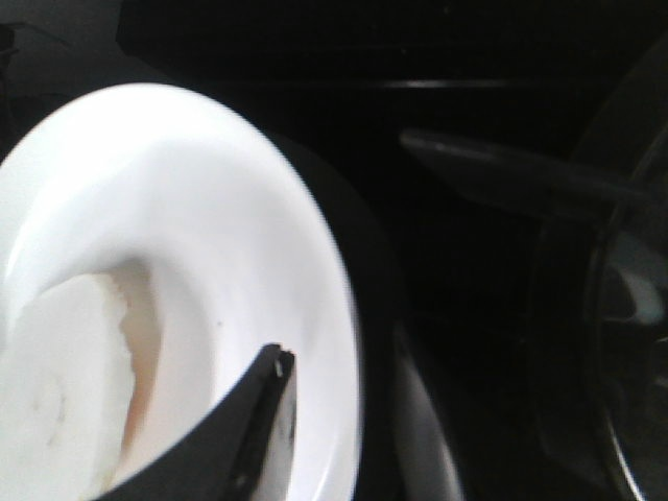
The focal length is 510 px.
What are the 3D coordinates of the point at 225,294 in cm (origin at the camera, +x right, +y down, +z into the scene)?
(-3.4, 1.8, 16.5)

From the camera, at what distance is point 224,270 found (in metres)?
0.166

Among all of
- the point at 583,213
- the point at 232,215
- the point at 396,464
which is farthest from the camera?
the point at 232,215

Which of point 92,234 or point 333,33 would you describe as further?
point 92,234

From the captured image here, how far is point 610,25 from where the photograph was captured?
0.133 metres

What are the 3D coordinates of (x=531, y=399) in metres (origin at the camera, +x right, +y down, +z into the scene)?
(0.046, 0.037, 0.119)

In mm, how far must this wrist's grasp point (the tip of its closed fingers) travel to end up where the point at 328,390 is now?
18

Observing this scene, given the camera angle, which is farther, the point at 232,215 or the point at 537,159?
the point at 232,215

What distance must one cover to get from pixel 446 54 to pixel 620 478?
0.117 metres

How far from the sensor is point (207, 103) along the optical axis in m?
0.154

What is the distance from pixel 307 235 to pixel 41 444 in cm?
12.9

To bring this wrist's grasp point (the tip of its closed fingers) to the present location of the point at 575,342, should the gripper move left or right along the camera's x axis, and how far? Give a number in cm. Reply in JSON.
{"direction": "right", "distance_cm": 5.1}

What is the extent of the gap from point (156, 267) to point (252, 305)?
0.155 feet

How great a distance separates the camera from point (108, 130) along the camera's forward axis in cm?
18.2

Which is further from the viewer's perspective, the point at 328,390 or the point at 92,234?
the point at 92,234

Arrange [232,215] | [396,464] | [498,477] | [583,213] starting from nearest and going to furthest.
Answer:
[498,477], [583,213], [396,464], [232,215]

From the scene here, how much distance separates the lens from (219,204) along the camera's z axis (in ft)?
0.545

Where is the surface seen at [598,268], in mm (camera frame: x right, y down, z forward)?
(59, 7, 114)

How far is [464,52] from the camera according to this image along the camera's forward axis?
0.493 ft

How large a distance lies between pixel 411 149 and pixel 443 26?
3.9 cm

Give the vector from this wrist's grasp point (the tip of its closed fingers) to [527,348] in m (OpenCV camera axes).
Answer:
(0.043, -0.006, 0.003)

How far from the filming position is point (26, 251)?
0.696 ft

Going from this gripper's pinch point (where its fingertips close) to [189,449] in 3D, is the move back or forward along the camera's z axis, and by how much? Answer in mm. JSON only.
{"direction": "back", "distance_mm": 43}

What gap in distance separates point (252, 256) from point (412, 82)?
0.236 ft

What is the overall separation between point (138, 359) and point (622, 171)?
0.156 metres

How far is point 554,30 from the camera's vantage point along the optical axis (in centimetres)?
13.9

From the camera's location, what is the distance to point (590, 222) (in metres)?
0.116
